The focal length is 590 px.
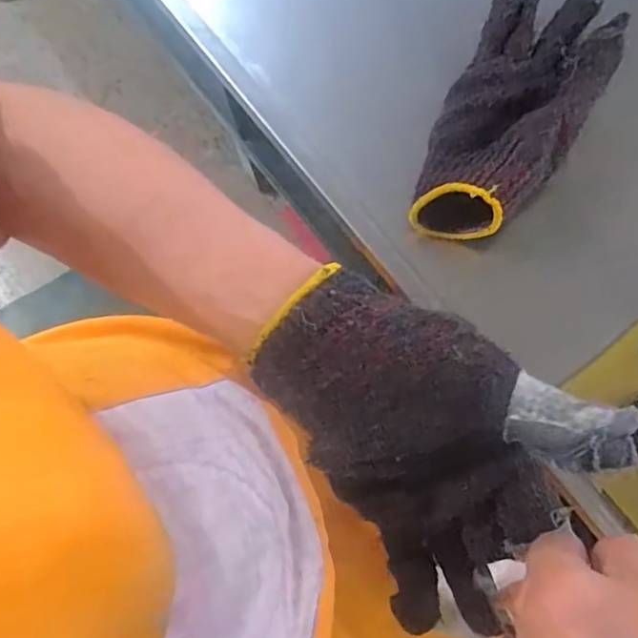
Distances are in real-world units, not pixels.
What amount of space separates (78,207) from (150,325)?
0.20 m

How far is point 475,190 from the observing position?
1.104 ft

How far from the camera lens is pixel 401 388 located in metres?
0.20

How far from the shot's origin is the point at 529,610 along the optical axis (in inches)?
6.00

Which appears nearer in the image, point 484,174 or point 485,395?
point 485,395

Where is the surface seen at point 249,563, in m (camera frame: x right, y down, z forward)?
(-0.039, 0.139, 0.336)

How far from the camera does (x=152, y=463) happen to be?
1.067 ft

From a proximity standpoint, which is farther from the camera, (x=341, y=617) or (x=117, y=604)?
(x=341, y=617)

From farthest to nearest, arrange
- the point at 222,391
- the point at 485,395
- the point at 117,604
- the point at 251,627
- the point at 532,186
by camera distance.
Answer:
the point at 222,391, the point at 532,186, the point at 251,627, the point at 117,604, the point at 485,395

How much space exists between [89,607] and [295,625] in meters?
0.20

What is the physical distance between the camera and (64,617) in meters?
0.20

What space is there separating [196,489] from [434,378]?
188mm

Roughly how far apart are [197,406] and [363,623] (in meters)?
0.20

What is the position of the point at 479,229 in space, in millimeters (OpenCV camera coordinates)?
(101, -56, 368)

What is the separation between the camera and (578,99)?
35.9 centimetres

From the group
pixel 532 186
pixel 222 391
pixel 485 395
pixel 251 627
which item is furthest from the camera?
pixel 222 391

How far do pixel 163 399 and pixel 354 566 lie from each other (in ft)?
0.64

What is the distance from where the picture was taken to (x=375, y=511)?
0.23 meters

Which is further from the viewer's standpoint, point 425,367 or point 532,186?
point 532,186

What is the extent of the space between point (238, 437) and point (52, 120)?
0.20 metres

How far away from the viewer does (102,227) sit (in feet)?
0.86

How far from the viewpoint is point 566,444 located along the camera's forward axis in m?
0.18

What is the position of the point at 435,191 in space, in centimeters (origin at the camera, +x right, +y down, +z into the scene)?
(6.9, -7.6, 35.0)
